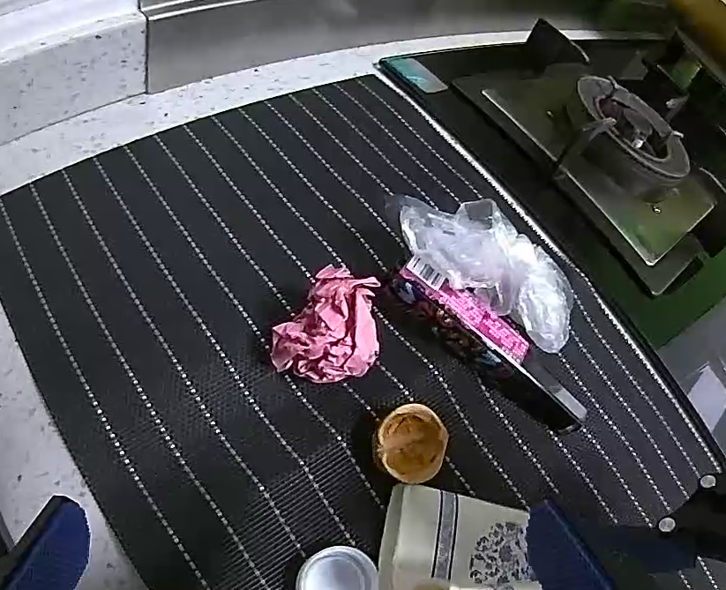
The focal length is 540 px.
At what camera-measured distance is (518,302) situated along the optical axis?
26.0cm

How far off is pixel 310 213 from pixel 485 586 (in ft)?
0.686

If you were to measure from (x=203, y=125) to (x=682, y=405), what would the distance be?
35.5 centimetres

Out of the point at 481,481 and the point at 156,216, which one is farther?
the point at 156,216

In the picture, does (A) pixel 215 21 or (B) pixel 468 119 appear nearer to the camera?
(A) pixel 215 21

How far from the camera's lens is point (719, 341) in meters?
0.348

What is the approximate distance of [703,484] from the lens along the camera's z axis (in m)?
0.182

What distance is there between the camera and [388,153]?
0.348 meters

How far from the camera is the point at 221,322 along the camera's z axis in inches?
9.74

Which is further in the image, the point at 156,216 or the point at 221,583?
the point at 156,216

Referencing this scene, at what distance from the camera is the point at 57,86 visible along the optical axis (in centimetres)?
27.0

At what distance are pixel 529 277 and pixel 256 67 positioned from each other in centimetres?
24.8

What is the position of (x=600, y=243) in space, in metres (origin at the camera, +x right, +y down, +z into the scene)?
(0.167, -0.039, 0.358)

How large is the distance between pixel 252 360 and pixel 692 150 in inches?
21.34

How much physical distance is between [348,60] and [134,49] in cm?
17.3

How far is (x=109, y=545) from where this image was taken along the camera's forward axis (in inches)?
7.04

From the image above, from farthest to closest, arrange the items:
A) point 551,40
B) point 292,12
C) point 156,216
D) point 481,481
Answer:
point 551,40
point 292,12
point 156,216
point 481,481

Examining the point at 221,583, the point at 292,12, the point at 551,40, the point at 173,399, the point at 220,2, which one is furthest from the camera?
the point at 551,40

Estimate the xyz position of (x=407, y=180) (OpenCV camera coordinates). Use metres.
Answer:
(0.028, -0.072, 0.338)

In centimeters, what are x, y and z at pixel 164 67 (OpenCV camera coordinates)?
(-12.4, -15.1, 31.4)

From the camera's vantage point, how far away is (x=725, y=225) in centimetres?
37.1

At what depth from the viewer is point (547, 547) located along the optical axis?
9.8 cm

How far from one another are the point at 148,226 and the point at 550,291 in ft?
0.678
